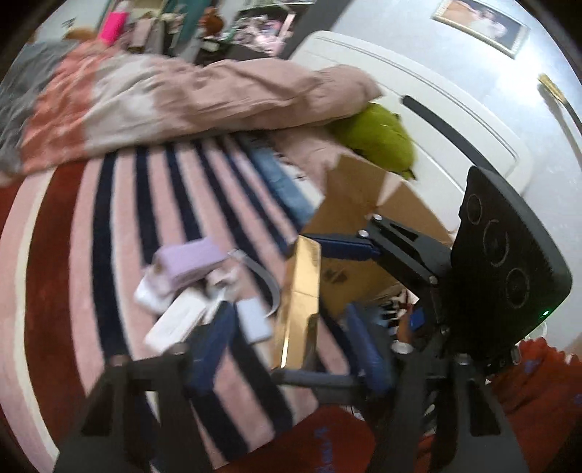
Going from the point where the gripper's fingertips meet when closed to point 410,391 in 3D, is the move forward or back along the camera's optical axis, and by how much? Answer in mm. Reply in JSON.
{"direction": "back", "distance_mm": 75}

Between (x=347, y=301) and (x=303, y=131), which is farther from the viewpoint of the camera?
(x=303, y=131)

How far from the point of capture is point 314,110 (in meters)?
0.558

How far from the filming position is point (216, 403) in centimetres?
17.3

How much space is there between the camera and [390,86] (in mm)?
732

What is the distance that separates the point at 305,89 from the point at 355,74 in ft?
0.795

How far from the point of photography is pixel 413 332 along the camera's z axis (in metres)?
0.124

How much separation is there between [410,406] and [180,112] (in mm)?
532

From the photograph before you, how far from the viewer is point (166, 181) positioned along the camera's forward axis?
340 millimetres

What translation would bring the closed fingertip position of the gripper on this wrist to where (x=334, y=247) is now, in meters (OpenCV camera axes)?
(0.033, -0.034, 0.032)

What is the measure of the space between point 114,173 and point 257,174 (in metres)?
0.314

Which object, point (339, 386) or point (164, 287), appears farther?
point (164, 287)

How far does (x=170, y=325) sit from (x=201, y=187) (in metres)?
0.263

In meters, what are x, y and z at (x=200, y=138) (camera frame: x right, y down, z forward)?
(-0.231, -0.278, 0.494)

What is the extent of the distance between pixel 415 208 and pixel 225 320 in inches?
14.13

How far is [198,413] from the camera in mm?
157

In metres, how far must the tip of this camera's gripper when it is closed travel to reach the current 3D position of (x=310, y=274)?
0.027

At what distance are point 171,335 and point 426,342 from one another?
217 millimetres

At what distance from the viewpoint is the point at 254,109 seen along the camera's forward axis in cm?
45.2

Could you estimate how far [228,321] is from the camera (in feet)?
0.340

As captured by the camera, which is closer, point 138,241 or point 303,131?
point 138,241

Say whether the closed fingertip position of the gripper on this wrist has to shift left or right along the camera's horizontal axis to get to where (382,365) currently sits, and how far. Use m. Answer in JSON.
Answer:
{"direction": "right", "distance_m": 0.037}

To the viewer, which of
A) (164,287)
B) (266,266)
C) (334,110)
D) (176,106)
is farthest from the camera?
(334,110)

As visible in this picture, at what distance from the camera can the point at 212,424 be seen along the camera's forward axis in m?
0.156

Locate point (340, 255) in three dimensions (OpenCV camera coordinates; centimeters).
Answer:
(3.7, 0.7, 16.4)

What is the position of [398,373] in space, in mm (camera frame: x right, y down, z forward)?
(42, 49, 69)

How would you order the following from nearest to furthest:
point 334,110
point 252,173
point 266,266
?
point 266,266 → point 252,173 → point 334,110
